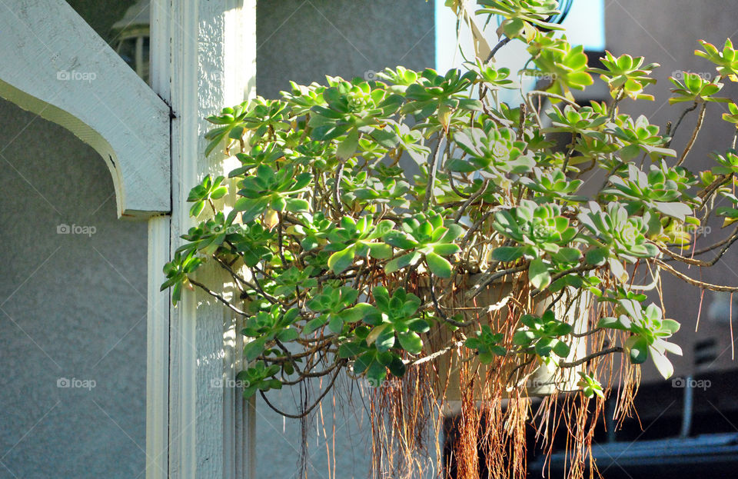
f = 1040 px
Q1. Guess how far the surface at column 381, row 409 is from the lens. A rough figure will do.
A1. 115 cm.

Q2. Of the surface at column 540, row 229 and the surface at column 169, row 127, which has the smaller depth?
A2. The surface at column 540, row 229.

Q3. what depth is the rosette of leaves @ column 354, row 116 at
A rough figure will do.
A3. 104 cm.

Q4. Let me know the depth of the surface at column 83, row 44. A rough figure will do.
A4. 114 cm.

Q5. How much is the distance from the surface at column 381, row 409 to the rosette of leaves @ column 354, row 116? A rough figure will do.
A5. 33 cm.

